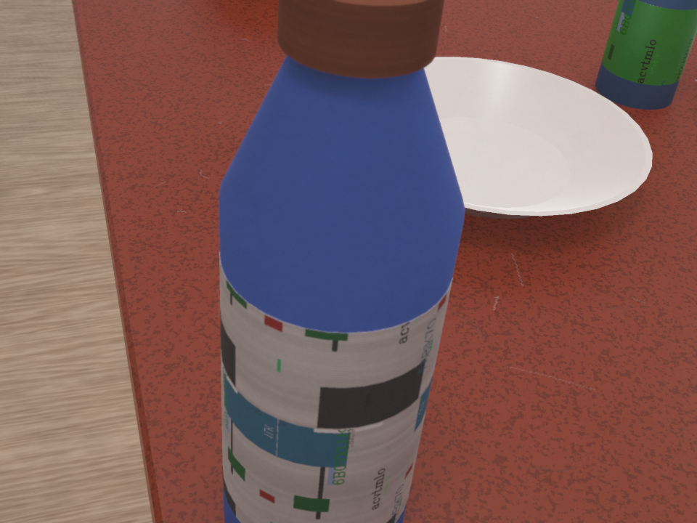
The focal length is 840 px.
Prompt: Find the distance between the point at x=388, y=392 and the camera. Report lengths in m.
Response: 0.184

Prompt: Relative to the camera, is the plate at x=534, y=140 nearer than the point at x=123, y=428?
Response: yes

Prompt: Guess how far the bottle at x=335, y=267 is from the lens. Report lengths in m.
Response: 0.159

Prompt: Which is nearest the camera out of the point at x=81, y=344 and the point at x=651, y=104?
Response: point at x=651, y=104

